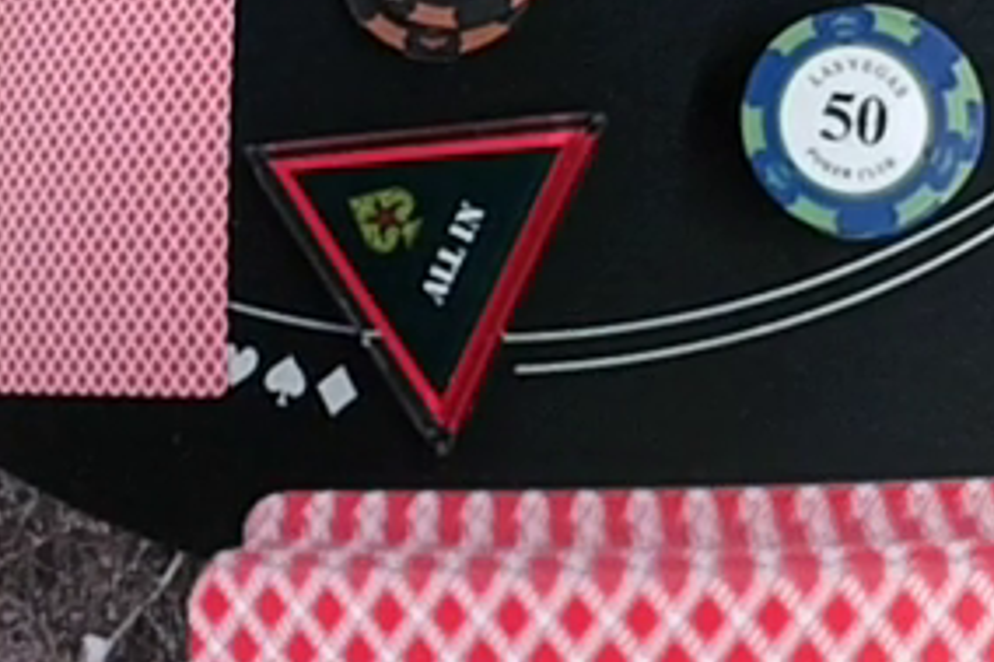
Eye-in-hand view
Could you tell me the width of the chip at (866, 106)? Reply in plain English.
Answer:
4.1 cm or so.
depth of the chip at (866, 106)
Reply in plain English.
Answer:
I'd say 20.5 cm.
